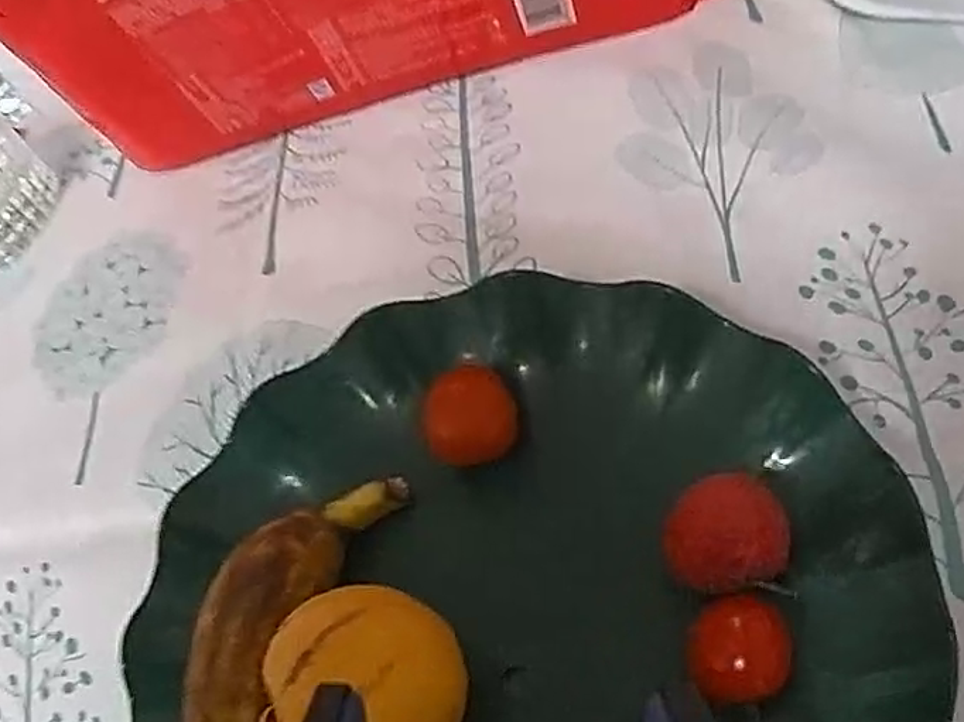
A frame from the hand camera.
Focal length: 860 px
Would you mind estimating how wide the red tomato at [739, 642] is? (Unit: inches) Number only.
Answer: 1.1
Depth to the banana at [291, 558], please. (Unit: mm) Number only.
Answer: 246
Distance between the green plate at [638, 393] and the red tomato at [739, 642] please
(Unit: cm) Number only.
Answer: 8.1
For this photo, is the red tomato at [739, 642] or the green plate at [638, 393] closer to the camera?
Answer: red tomato
